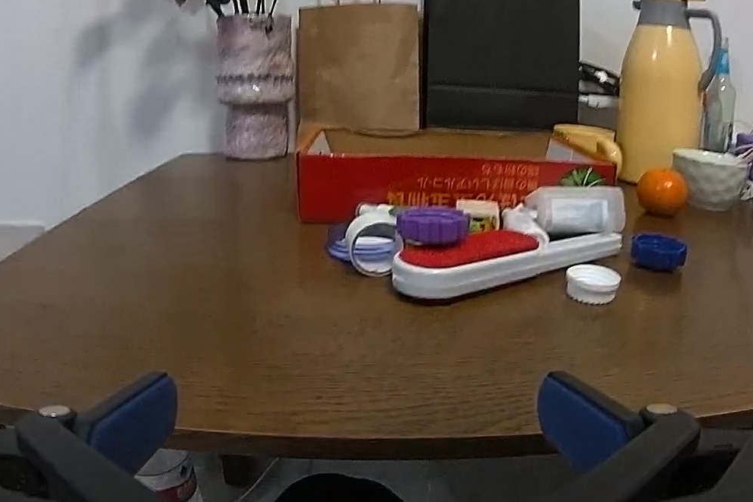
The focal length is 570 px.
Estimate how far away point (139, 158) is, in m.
1.048
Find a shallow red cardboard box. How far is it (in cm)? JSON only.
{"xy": [438, 178], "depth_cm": 55.3}
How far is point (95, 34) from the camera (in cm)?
97.5
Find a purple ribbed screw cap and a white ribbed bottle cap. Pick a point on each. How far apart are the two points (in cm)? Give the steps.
Purple ribbed screw cap: at (433, 227), depth ~ 40.1 cm
White ribbed bottle cap: at (592, 284), depth ~ 38.4 cm
Gap across the image ~ 12.2 cm
Depth gap = 40.1 - 38.4 = 1.7 cm
Straight-line distance = sqrt(gap across the image**2 + depth gap**2) = sqrt(12.2**2 + 1.7**2) = 12.3 cm
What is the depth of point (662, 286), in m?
0.418
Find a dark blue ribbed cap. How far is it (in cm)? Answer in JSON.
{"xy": [659, 252], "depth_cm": 44.1}
